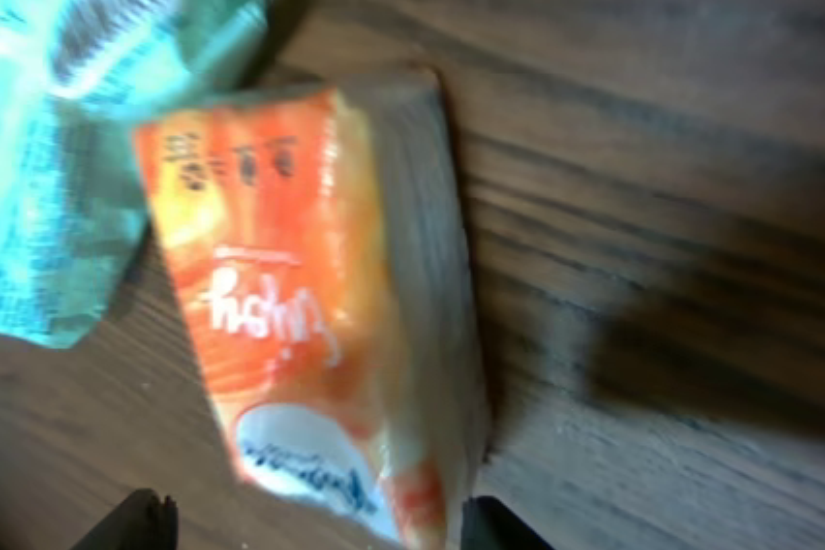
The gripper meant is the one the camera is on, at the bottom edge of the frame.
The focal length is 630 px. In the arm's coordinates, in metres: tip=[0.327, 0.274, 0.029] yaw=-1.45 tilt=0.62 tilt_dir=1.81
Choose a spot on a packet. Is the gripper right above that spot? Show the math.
Packet: pixel (301, 175)
Where the gripper would land: (360, 493)
Offset right in the picture ≈ -0.013 m
Offset up in the picture ≈ 0.049 m
Picture right, in the arm's axes = (cos(yaw), sin(yaw)) = (cos(-1.45), sin(-1.45)) = (0.121, -0.993)
Picture up, in the arm's axes = (-sin(yaw), cos(yaw)) = (0.993, 0.121)
Move = offset right * picture right + offset up * picture up = -0.013 * (0.121, -0.993) + 0.049 * (0.993, 0.121) = (0.047, 0.019) m
Goal = tip + move = (0.327, 0.274) + (0.047, 0.019) = (0.374, 0.293) m
Distance to move = sqrt(0.047^2 + 0.019^2) = 0.051 m
Lined up (within 0.02 m)? 0.051 >= 0.02, so no
